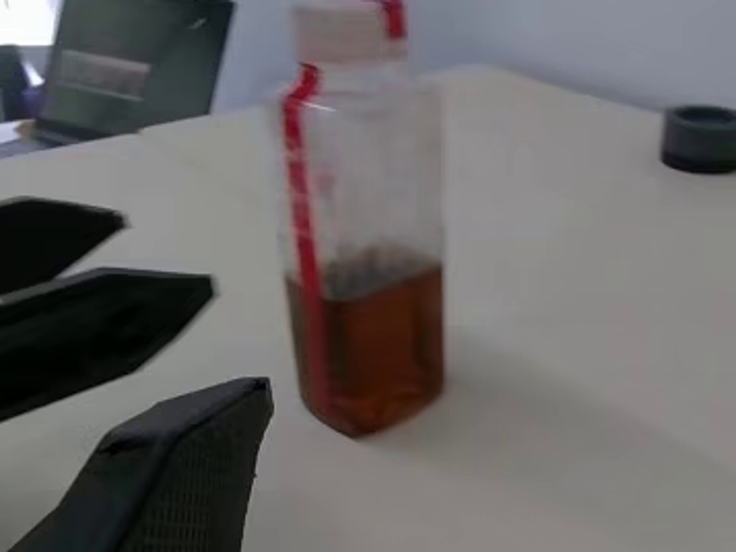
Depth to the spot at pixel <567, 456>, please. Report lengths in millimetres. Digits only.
285
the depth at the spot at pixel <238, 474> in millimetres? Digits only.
91
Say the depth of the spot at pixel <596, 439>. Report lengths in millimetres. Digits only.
291
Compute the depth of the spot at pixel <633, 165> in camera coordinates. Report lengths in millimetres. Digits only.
556
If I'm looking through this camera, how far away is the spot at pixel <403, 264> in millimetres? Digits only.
288
